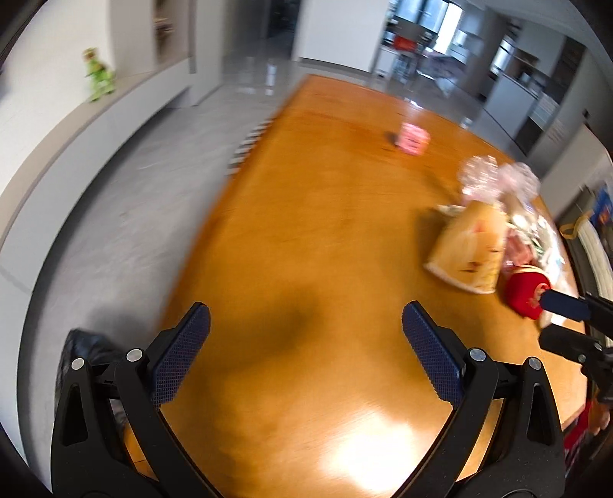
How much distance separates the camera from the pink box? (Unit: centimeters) 30.8
